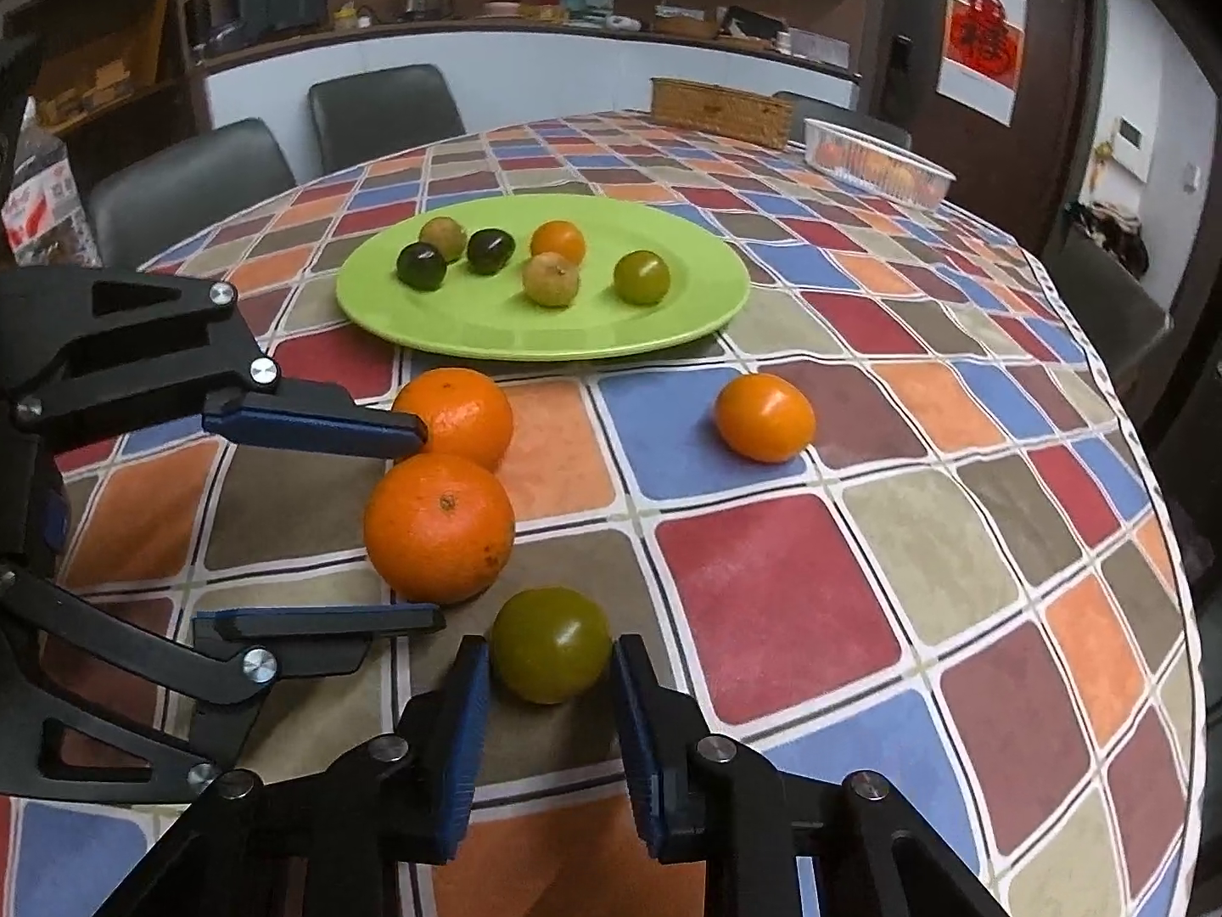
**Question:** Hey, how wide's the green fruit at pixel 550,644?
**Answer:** 2.8 cm

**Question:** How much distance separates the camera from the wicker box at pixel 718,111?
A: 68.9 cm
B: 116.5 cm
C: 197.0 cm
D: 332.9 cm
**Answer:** A

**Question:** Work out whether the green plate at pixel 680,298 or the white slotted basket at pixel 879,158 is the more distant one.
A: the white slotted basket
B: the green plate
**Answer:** A

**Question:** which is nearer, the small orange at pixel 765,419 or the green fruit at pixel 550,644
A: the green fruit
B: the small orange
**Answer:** A

